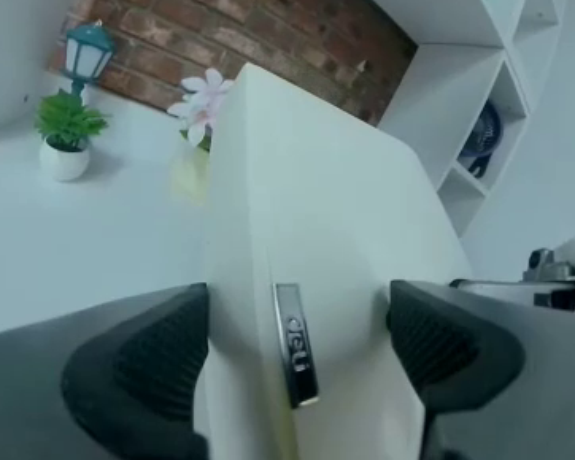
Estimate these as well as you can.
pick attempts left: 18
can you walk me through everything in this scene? a gripper with two dark ribbed pads is around a big white object that has a shiny deli label on its edge. behind it there's a white surface with a small potted plant, a teal lantern and a pale pink flower. there's also a brick-patterned wall and some white cubbies off to the right.
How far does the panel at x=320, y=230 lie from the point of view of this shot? 96 mm.
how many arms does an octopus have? an octopus has eight arms.
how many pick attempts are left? there are 18 pick attempts left.
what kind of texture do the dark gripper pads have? a ribbed texture
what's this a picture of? it's a close-up from a gripper around a white deli-branded object, with small decorations and white cubbies in the background.
